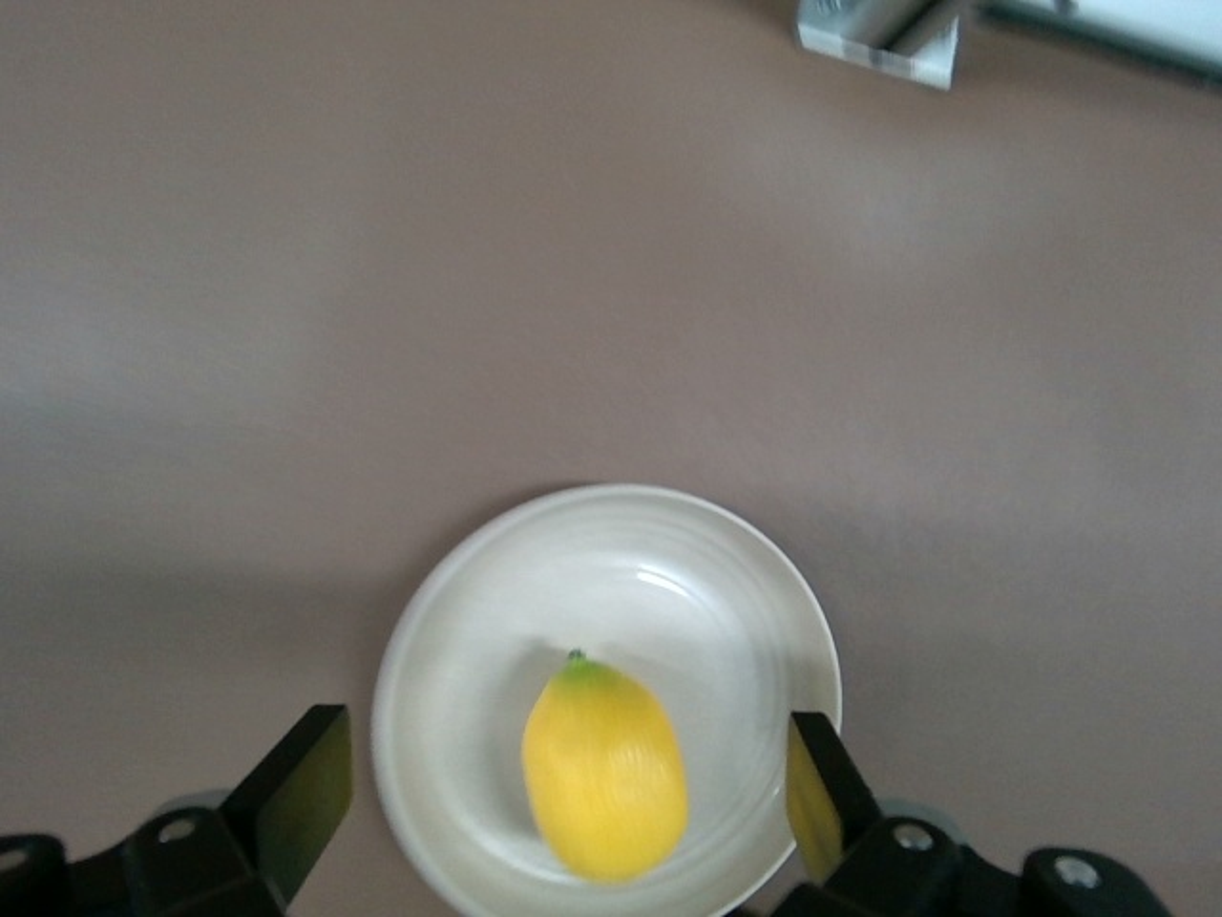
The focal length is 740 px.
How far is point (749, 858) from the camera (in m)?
0.328
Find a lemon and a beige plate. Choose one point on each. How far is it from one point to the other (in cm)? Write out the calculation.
Lemon: at (604, 774), depth: about 26.3 cm
Beige plate: at (442, 669), depth: about 30.6 cm
Difference across the image: about 7.3 cm
Depth difference = 30.6 - 26.3 = 4.3 cm
Distance = sqrt(difference across the image^2 + depth difference^2) = sqrt(7.3^2 + 4.3^2) = 8.5 cm
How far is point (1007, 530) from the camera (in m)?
0.369
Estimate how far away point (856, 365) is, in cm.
35.4
